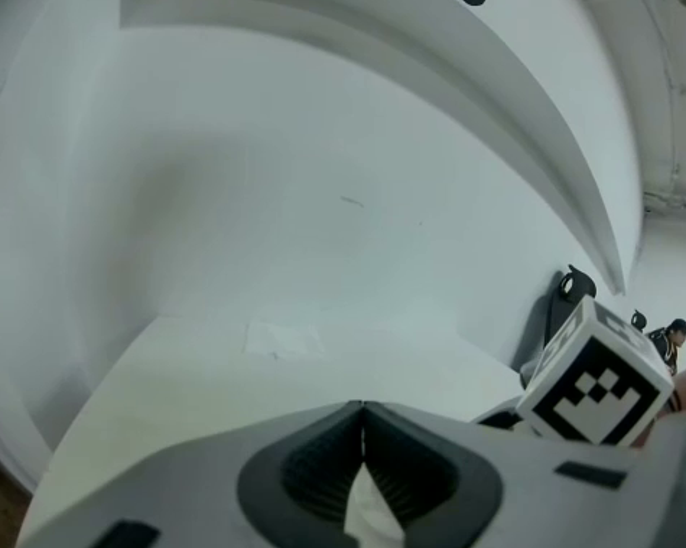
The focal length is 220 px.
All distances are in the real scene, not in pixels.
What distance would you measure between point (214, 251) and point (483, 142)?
681 mm

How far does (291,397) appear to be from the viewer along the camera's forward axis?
24.9 centimetres

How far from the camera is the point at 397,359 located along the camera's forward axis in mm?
393

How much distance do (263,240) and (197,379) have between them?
0.24m

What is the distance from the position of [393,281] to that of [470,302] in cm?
30.0

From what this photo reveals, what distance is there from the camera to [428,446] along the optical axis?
2.23 inches

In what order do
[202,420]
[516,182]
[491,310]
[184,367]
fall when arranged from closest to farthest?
[202,420] < [184,367] < [516,182] < [491,310]

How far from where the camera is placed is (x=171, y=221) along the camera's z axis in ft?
1.05

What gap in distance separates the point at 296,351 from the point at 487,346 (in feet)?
2.41

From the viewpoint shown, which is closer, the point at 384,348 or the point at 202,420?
the point at 202,420

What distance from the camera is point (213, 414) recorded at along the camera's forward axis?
192 mm

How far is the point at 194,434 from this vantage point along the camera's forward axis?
160 millimetres

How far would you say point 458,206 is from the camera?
495 mm

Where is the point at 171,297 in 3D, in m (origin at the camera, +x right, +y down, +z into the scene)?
(-0.310, 0.036, 0.342)

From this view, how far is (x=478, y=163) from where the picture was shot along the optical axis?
48.6 cm

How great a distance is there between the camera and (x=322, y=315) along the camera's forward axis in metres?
0.45

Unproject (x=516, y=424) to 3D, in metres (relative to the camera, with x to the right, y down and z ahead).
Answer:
(0.124, 0.108, 0.106)

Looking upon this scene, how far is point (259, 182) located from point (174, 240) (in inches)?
6.83

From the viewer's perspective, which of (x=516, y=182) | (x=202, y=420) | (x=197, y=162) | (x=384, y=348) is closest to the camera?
(x=202, y=420)

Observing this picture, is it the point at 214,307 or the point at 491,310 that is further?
the point at 491,310

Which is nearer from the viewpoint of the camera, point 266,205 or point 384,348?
point 266,205

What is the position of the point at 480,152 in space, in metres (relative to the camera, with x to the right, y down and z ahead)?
(0.353, -0.335, 0.480)

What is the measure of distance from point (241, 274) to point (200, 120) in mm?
275
